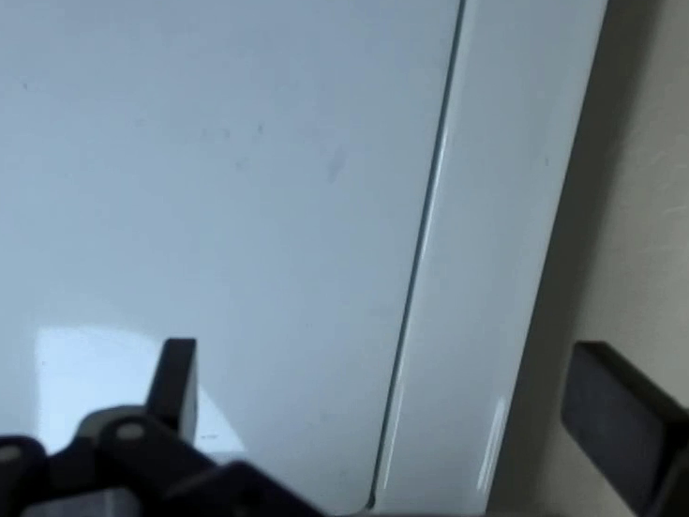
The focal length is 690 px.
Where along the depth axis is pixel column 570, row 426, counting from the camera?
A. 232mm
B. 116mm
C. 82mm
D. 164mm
D
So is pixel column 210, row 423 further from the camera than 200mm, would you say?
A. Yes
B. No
A
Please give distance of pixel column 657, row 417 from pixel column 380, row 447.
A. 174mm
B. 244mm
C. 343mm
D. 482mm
C
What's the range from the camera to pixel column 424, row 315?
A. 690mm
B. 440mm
B
